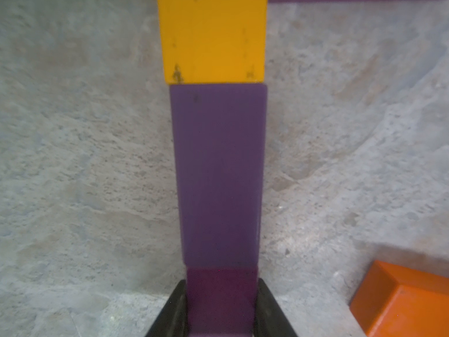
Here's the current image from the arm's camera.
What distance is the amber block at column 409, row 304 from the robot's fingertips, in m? 0.079
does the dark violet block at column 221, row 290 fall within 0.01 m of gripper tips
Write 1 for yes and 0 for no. 0
